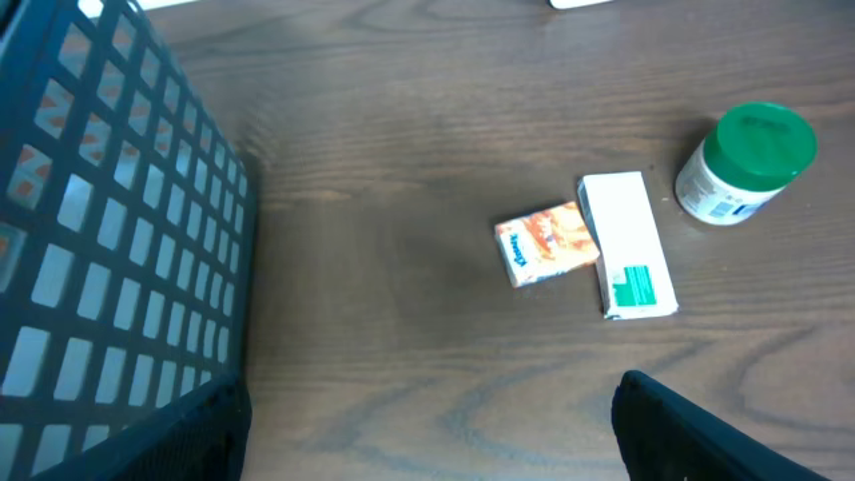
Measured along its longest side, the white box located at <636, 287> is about twelve centimetres.
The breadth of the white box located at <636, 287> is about five centimetres.
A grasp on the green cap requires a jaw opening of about seven centimetres.
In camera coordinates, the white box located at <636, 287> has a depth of thirty-four centimetres.
